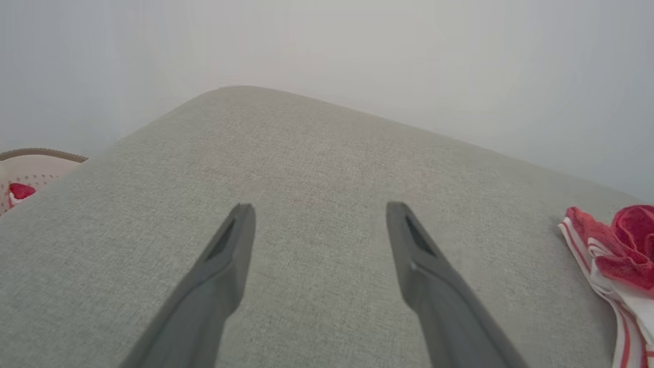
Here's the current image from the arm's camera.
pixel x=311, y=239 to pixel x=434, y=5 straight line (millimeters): 483
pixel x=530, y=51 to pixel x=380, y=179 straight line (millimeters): 423
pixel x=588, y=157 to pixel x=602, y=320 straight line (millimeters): 504
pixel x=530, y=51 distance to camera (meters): 0.55
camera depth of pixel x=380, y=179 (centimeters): 34
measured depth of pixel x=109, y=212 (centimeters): 25
